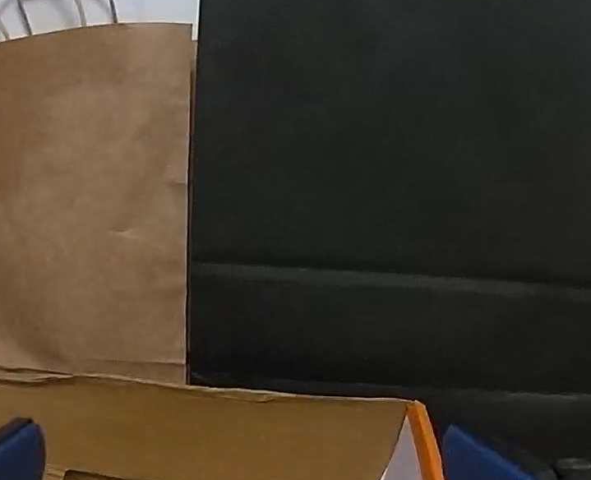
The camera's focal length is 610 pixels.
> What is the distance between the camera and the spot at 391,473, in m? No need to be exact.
0.29 m.
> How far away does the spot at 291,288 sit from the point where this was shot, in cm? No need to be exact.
32 cm.
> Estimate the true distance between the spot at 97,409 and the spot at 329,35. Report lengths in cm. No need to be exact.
23 cm.
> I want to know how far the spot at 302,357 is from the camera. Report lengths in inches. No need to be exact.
13 in.
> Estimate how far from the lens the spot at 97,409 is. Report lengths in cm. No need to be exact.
31 cm.
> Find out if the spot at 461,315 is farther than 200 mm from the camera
Yes.
